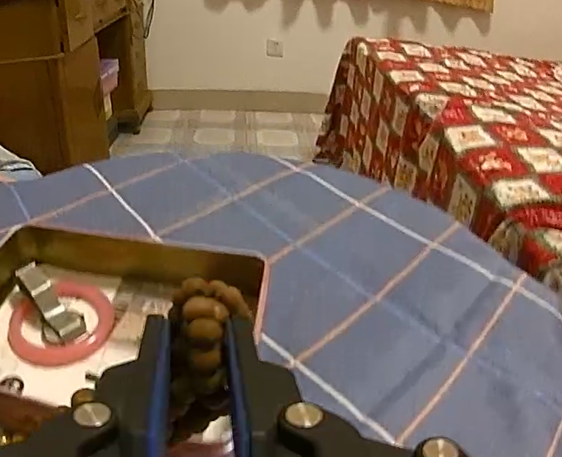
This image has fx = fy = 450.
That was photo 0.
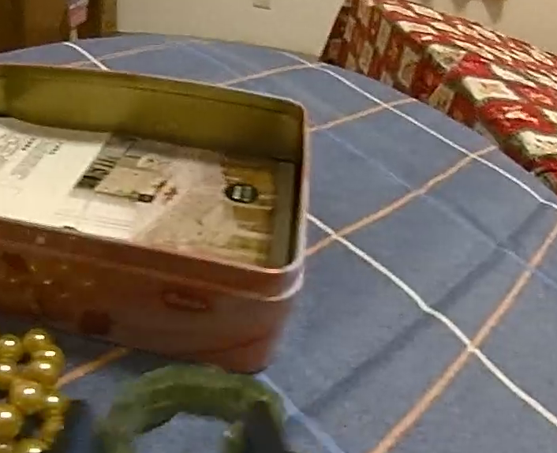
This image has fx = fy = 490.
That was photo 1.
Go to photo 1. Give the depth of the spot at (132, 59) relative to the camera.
The depth is 15.6 inches.
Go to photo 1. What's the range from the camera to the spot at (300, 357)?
That's 7.2 inches.
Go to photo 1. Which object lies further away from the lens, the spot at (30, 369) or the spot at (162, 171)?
The spot at (162, 171) is deeper.
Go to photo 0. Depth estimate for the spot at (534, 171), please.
22.7 inches or so.
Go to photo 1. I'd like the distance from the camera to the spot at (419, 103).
Looks like 17.4 inches.
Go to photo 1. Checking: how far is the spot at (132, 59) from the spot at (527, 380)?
I'd say 14.9 inches.
